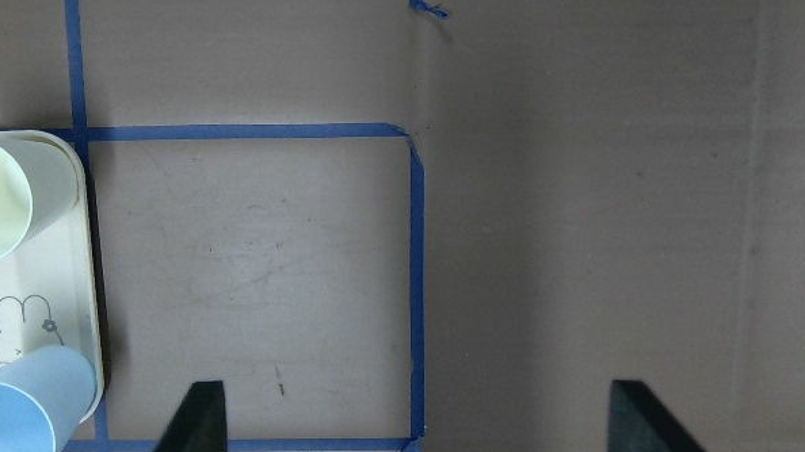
If this photo were cut into a left photo and a right photo, which one, left or right, would the blue cup mostly be missing from?
Right
For someone facing the lens head-on, which arm, right or left, could reach the blue cup without crossing their body?
Right
